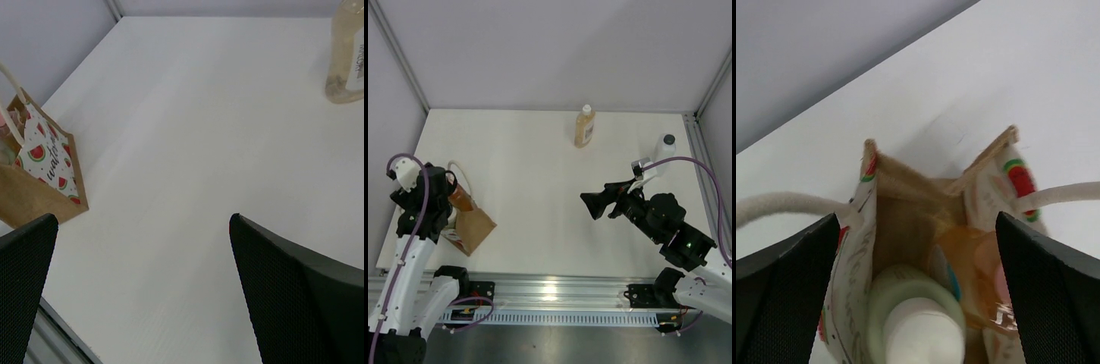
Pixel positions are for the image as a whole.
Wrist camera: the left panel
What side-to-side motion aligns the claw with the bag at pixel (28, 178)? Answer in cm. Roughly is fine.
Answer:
left by 18
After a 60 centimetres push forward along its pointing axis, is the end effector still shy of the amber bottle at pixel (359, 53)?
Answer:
no
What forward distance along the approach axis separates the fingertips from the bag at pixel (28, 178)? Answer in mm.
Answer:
213
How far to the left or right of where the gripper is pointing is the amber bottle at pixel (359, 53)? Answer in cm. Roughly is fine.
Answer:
right by 28
